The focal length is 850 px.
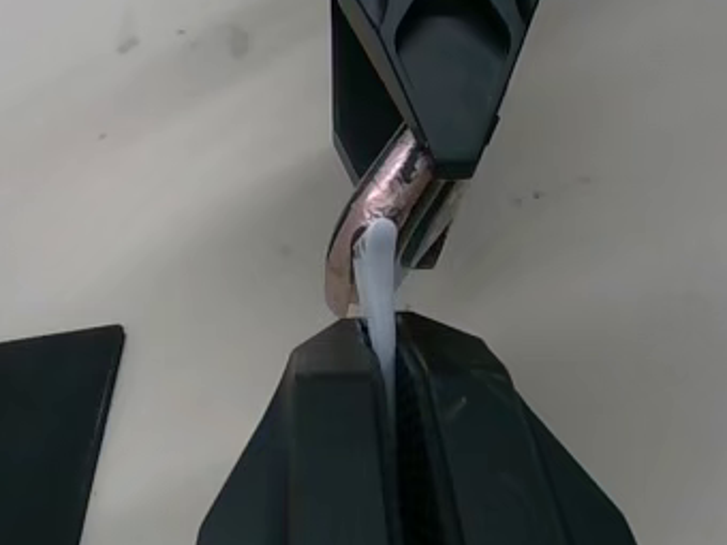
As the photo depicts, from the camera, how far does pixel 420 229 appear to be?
0.353 feet

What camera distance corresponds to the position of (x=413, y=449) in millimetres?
75

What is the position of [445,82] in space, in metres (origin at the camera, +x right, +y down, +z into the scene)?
(0.010, -0.024, 0.106)

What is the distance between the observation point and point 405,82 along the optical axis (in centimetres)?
10.5

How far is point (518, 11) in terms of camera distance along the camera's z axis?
109 millimetres

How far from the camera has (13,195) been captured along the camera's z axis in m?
0.298

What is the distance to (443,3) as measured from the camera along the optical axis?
0.359 ft

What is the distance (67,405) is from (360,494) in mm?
189

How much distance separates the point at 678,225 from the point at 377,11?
0.109m

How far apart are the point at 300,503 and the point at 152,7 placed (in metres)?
0.297

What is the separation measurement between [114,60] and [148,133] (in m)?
0.050

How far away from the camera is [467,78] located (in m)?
0.107

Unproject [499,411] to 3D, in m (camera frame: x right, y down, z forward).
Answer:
(0.011, 0.012, 0.073)

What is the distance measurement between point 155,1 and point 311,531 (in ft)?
0.992

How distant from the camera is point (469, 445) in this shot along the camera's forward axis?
0.069 m

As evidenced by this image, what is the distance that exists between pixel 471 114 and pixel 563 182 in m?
0.106

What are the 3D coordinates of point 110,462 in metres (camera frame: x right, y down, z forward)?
(-0.068, 0.051, 0.220)

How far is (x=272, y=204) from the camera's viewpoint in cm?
24.3
